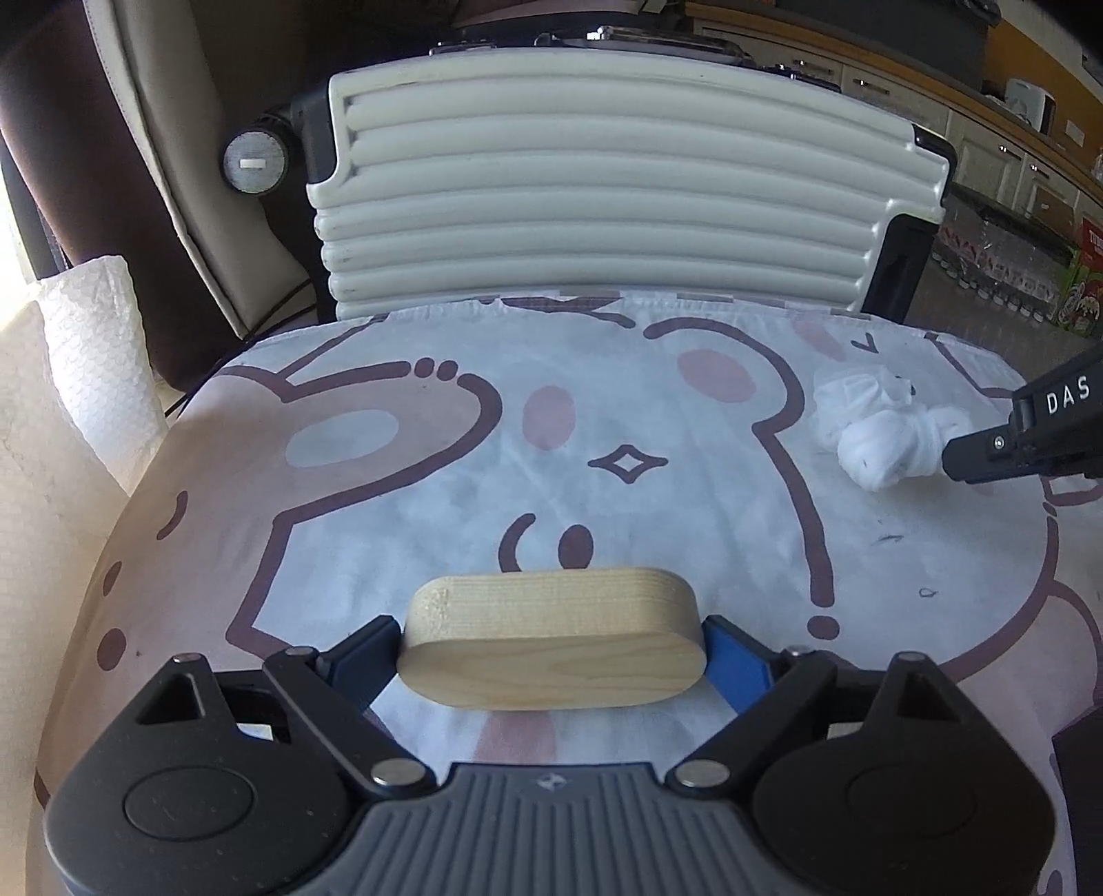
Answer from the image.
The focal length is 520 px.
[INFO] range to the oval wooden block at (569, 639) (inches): 4.9
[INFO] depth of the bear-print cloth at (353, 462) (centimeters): 25.0
